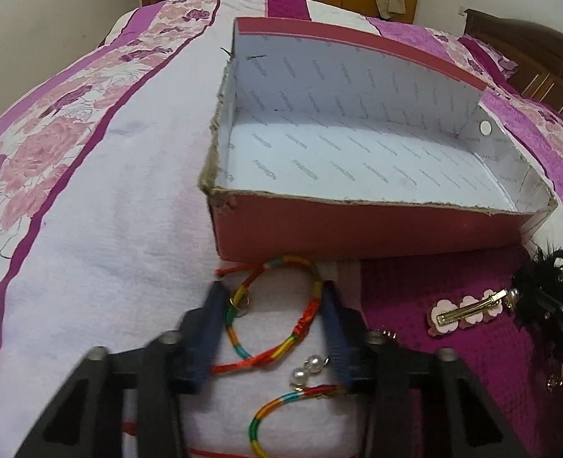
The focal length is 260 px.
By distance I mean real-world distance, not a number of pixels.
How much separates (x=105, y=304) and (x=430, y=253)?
169 mm

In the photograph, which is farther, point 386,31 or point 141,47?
point 386,31

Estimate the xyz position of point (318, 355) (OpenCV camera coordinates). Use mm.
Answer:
(15, 51, 92)

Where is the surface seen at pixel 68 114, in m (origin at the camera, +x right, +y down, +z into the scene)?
(-0.248, -0.135, 0.196)

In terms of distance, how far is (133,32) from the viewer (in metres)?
0.594

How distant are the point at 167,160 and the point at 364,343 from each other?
15.7 cm

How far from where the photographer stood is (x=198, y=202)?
5.31 inches

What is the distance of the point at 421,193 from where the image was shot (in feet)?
0.528

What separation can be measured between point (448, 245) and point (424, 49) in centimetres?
109.8

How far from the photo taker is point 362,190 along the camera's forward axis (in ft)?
0.503

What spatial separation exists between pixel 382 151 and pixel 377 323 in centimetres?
13.9

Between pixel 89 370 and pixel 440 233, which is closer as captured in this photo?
pixel 89 370

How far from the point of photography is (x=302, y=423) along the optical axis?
0.074 metres

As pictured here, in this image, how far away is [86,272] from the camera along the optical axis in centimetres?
9.9

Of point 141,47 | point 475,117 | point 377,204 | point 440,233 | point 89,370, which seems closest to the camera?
point 89,370

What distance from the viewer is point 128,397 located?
0.220 ft

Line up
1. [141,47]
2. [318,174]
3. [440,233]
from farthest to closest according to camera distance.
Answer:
[141,47] > [318,174] > [440,233]

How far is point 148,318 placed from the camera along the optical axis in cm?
9.2

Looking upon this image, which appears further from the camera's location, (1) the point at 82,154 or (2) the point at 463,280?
(1) the point at 82,154

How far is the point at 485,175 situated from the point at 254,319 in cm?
26.4

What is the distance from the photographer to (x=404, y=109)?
217 mm

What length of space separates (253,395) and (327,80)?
231 mm

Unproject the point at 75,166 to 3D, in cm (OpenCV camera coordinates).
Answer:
(-16.4, -5.0, 14.9)
